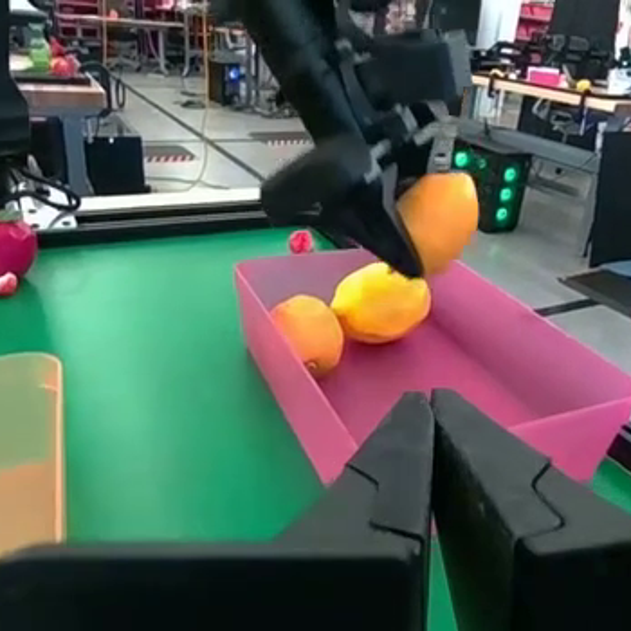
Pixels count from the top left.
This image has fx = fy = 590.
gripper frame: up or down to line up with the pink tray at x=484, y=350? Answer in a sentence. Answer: To aim directly at the pink tray at x=484, y=350, the end effector must shift, in its own frame, down.
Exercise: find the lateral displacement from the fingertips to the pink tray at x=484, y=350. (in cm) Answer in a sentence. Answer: The lateral offset of the pink tray at x=484, y=350 from the gripper fingertips is 8.7cm to the right.
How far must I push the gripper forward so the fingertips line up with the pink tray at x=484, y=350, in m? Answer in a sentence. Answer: The forward offset of the pink tray at x=484, y=350 from the gripper's fingertips along the gripper's axis is 0.333m.
